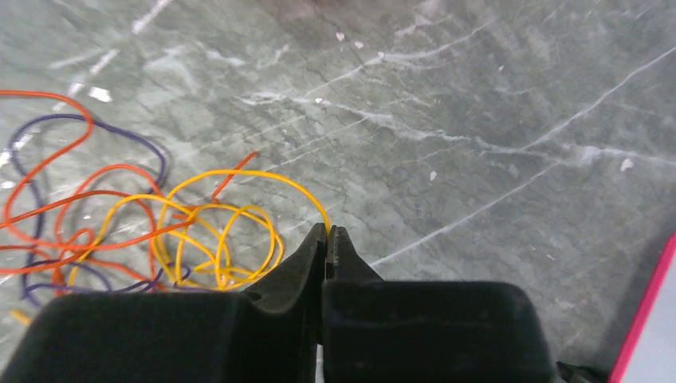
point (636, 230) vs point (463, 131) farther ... Point (636, 230).
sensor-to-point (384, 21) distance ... 7.3 in.
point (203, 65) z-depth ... 6.8 in.
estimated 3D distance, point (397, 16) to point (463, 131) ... 2.9 in.
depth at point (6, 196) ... 6.4 in.
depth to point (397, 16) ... 7.4 in.
